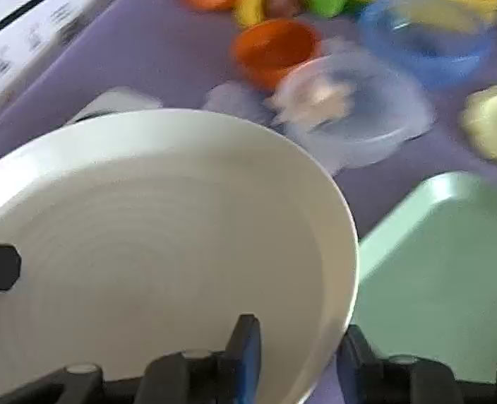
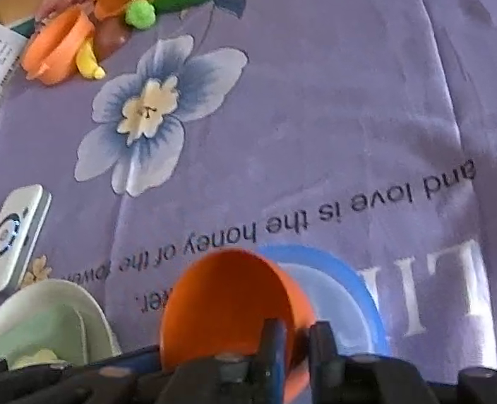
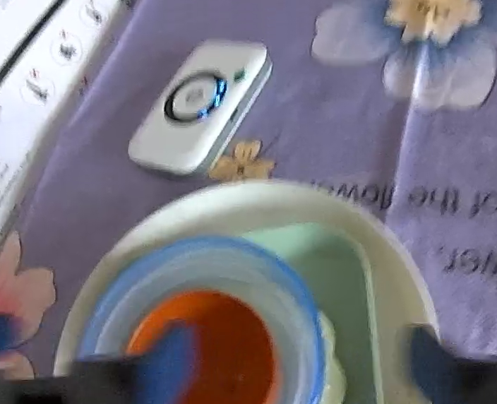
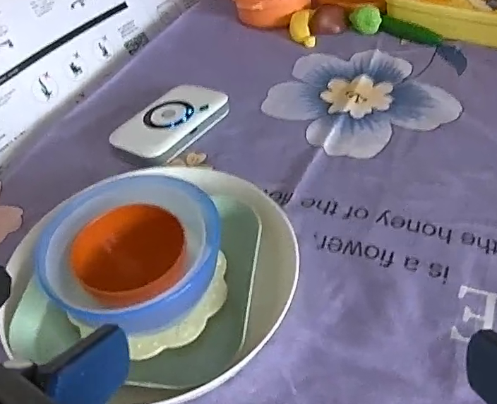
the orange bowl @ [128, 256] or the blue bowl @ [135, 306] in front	The blue bowl.
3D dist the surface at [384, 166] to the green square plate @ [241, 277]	14.8 cm.
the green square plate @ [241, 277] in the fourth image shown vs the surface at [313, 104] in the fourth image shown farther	The surface at [313, 104] in the fourth image shown.
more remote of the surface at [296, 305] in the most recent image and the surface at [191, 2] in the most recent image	The surface at [191, 2] in the most recent image.
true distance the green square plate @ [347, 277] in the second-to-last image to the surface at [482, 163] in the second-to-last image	9.2 cm.
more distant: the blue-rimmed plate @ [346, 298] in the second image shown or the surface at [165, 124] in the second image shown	The surface at [165, 124] in the second image shown.
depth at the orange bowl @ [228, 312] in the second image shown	17.4 cm.
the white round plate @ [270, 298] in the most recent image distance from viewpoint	27.3 cm.
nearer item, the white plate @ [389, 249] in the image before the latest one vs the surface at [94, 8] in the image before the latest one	The white plate @ [389, 249] in the image before the latest one.
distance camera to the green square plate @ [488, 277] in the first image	28.6 cm.
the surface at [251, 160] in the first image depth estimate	19.3 cm.
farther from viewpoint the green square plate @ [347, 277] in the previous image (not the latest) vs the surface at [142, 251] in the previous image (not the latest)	The surface at [142, 251] in the previous image (not the latest).
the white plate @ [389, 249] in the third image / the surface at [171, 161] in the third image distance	14.2 cm.
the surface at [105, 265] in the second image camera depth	34.9 cm.
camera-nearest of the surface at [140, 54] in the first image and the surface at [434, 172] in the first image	The surface at [434, 172] in the first image.
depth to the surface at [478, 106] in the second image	26.3 cm.
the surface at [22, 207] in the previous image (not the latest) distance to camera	36.9 cm.
